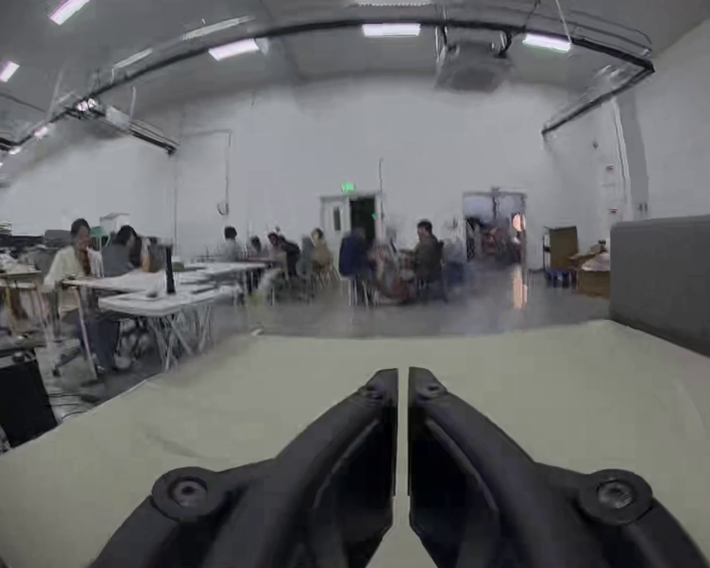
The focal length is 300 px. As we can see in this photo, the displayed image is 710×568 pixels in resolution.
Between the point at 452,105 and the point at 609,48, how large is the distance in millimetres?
4396

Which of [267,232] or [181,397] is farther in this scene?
[267,232]

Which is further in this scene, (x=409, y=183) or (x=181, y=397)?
(x=409, y=183)

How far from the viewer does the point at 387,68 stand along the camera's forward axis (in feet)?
19.869

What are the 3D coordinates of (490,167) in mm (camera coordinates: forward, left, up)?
(6417, -3304, 2811)

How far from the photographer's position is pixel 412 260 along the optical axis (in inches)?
171.58

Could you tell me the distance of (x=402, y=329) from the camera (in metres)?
3.270

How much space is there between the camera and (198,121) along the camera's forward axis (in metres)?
7.112

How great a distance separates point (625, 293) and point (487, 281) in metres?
5.250

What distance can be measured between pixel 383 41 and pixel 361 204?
12.603ft

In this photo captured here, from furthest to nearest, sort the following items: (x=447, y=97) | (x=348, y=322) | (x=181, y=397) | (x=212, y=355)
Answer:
1. (x=447, y=97)
2. (x=348, y=322)
3. (x=212, y=355)
4. (x=181, y=397)

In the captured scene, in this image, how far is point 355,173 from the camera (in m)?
6.854

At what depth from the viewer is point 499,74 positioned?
121.98 inches

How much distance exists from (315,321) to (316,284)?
2.089 meters

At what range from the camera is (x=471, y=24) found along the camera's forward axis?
2.531 meters

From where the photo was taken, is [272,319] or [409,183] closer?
[272,319]

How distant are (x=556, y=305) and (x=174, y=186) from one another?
30.972 feet

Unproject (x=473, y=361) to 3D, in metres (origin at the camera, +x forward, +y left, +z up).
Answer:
(1.037, -0.428, -0.300)

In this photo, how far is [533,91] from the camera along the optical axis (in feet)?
19.164

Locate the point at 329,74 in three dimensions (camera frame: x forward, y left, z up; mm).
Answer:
(6398, 827, 5295)

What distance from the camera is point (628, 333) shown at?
94.0 cm

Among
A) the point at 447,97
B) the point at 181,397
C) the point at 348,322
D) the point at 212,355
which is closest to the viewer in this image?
the point at 181,397

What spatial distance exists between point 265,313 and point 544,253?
535.7 cm
